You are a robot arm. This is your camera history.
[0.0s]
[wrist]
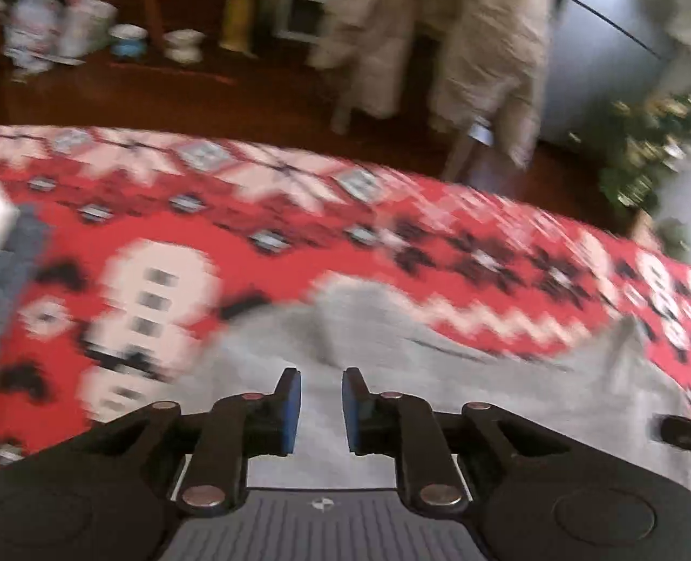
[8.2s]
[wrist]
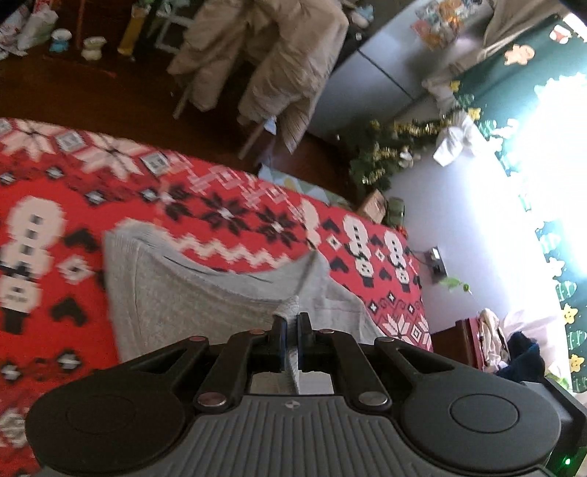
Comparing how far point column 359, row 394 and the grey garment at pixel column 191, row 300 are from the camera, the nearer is point column 359, row 394.
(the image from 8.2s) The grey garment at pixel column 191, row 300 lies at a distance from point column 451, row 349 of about 83.3 centimeters.
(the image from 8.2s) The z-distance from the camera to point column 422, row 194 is 132.3 centimeters.
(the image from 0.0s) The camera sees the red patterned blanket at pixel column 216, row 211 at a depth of 27.4 centimeters.
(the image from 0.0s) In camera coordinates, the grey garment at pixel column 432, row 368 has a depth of 23.1 centimeters.
